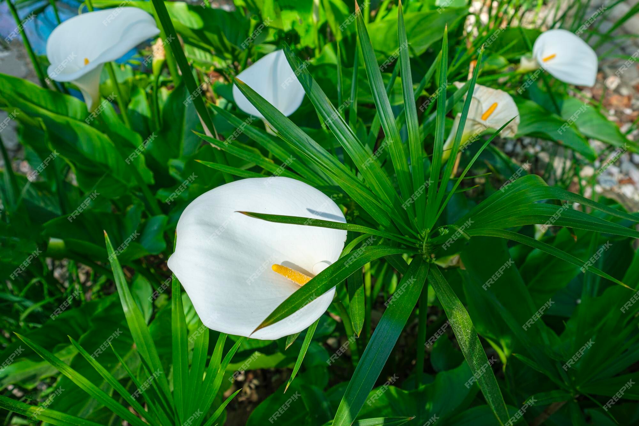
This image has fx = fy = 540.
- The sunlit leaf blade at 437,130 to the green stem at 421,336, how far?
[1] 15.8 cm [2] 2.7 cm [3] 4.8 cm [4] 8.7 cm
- 1
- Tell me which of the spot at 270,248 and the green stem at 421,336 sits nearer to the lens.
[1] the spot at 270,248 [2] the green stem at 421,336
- 1
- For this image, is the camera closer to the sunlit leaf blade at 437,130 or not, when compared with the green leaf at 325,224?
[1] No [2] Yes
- 1
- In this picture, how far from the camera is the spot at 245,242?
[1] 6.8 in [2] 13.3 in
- 2
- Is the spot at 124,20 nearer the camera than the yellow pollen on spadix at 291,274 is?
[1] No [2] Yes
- 1
